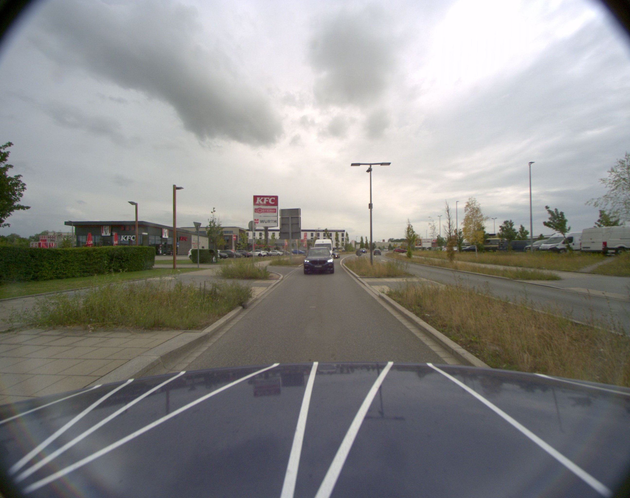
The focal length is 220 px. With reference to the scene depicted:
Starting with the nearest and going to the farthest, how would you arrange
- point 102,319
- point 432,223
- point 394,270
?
1. point 102,319
2. point 394,270
3. point 432,223

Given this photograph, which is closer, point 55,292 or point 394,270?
point 55,292

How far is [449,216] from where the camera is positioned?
18.1m

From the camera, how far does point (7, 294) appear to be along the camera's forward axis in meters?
6.77

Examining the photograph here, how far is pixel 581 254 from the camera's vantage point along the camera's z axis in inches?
809

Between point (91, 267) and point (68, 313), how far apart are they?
977cm

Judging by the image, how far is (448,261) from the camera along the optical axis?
18.6m

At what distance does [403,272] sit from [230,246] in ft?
241

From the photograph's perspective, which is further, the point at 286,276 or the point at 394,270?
the point at 286,276

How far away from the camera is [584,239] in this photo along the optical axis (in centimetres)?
2020

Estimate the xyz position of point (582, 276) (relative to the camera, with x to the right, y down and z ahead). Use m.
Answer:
(14.76, 1.37, 12.25)

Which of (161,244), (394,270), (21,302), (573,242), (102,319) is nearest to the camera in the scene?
(102,319)

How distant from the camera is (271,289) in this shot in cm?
900

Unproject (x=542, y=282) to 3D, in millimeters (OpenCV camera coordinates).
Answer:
(10622, 1476, 10395)

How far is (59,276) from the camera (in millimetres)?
9664

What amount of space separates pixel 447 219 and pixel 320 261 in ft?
39.5

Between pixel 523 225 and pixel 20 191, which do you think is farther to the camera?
pixel 523 225

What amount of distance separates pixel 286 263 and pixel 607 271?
66.9 feet

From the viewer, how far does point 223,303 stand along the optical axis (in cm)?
630

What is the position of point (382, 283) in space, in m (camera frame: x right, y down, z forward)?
(2.96, 1.41, 9.81)

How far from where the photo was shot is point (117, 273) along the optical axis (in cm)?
1233

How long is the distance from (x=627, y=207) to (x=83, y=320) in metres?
24.0

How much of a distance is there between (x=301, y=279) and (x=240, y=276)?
3.22 meters
